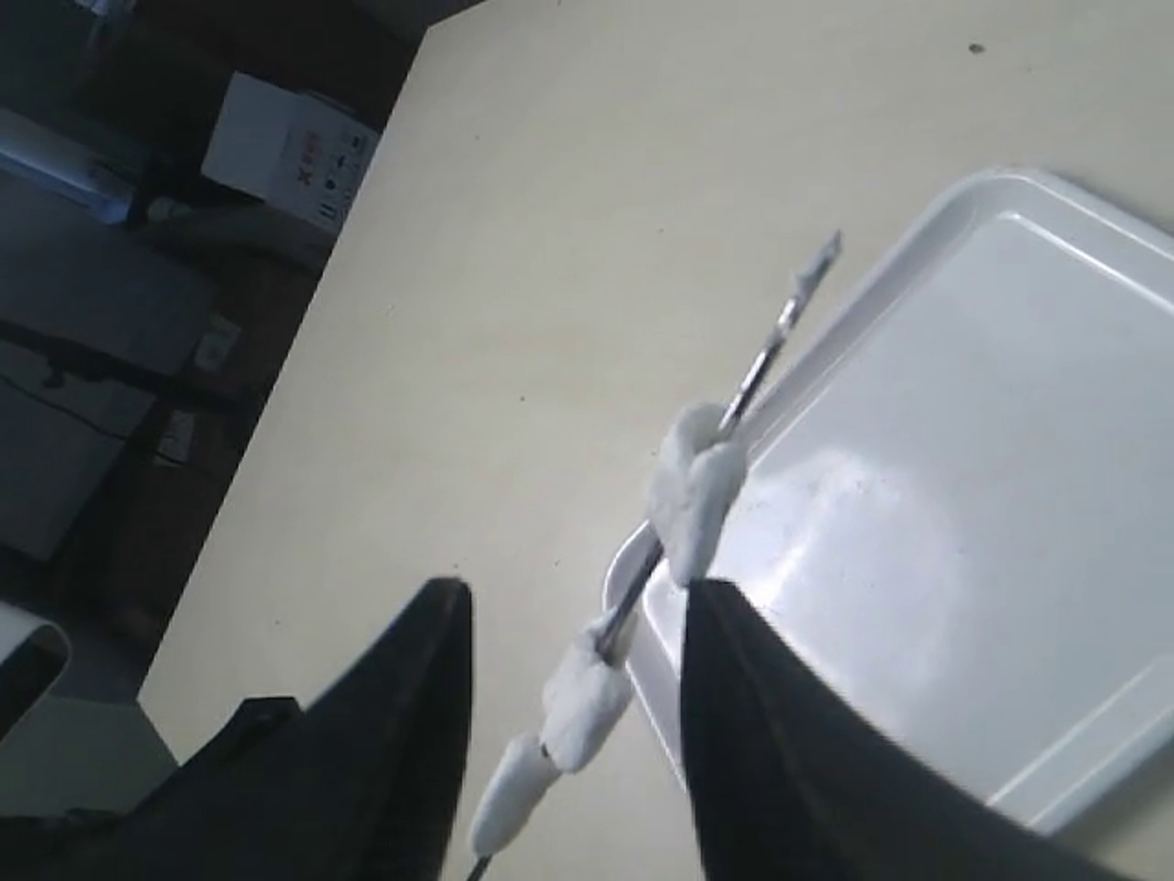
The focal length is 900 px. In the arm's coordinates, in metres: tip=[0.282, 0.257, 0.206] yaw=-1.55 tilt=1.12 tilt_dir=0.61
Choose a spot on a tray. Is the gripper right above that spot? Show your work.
Tray: at (951, 527)
Going straight down, the gripper lands at: (1170, 774)
Error right in the image ≈ -0.047 m
Error up in the image ≈ 0.083 m
Image right, in the arm's axes = (cos(yaw), sin(yaw)) = (cos(-1.55), sin(-1.55)) = (0.021, -1.000)
Image up, in the arm's axes = (-sin(yaw), cos(yaw)) = (1.000, 0.021)
Move = error right × image right + error up × image up = -0.047 × (0.021, -1.000) + 0.083 × (1.000, 0.021) = (0.082, 0.049) m
Target = tip + move = (0.282, 0.257) + (0.082, 0.049) = (0.364, 0.306) m
Distance to move = √(0.082² + 0.049²) = 0.096 m
Lined up (within 0.02 m)? 0.096 ≥ 0.02, so no
